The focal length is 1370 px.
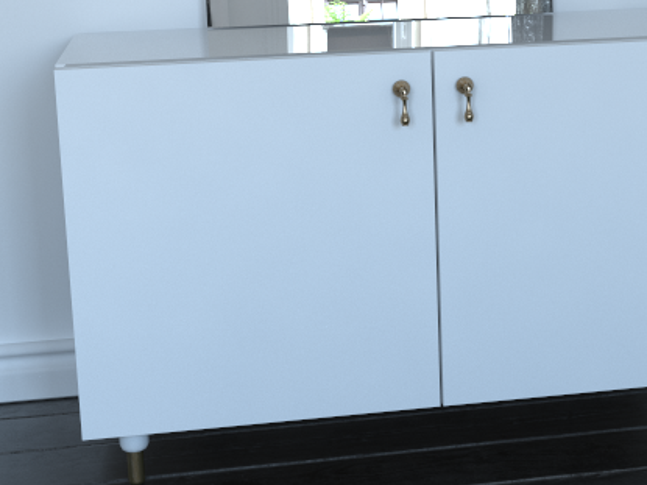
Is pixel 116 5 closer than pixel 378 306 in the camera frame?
No

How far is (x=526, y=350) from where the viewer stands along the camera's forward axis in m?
2.36

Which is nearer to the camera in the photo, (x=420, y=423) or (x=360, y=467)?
(x=360, y=467)

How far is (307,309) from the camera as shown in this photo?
2.30 meters

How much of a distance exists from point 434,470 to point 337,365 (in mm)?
264

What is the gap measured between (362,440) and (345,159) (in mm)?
587

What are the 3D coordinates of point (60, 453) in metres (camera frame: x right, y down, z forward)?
(-0.48, 0.38, 2.58)

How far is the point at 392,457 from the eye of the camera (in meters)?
2.47

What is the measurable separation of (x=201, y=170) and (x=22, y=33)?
671 mm

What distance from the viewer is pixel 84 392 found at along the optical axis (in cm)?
229

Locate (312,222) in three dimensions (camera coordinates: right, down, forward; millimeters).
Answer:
(-17, -34, 2266)

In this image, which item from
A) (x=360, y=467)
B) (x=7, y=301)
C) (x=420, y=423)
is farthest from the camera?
(x=7, y=301)

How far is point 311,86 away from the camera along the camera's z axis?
2211mm

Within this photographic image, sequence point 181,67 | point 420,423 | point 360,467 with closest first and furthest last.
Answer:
point 181,67, point 360,467, point 420,423

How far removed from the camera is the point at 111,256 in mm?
2243

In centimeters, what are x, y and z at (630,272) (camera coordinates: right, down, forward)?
(53, 5, 235)

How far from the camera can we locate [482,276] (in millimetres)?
2322

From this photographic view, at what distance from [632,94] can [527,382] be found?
53cm

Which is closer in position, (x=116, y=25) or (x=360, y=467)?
(x=360, y=467)

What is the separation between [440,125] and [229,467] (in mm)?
722

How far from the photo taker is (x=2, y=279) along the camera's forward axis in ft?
9.19

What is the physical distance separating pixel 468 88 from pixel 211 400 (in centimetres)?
67

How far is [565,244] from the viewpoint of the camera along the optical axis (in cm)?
232
